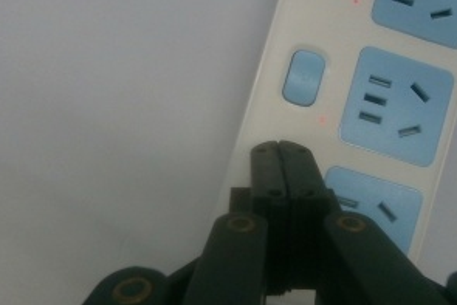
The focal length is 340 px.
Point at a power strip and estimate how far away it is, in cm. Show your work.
Position in the image: (353, 109)
Opposite edges: (260, 63), (456, 116)
Span in pixels = sqrt((456 - 260)**2 + (116 - 63)**2) = 203 px
Actual span ~ 7.1 cm
Depth = focal length * actual span / span in pixels = 340 * 7.1 / 203 = 11.9 cm
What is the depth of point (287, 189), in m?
0.080
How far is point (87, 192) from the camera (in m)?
0.138
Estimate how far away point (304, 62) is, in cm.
11.6
